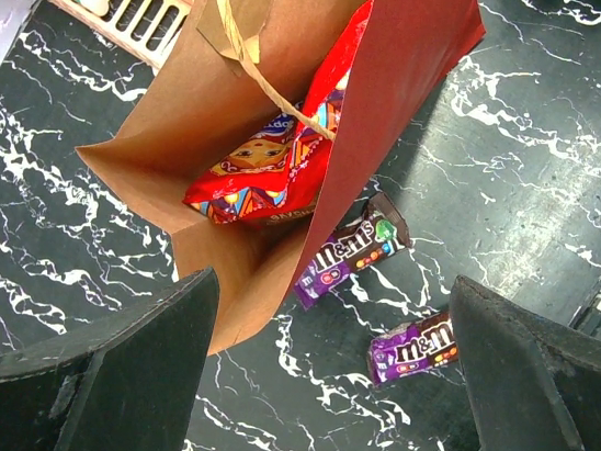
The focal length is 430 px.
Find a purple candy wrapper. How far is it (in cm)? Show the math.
Location: (421, 346)
Edge pixels: (402, 323), (418, 372)
Size in the image = √((418 - 402)² + (372 - 323)²) = 52 px
True size ≈ 4.8 cm
Distance = focal length × true size / size in the image = 430 × 4.8 / 52 = 39.7 cm
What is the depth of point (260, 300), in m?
0.229
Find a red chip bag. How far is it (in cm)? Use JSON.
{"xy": [270, 179], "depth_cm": 26.3}
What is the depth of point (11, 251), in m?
0.509
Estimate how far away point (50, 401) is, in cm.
6.4
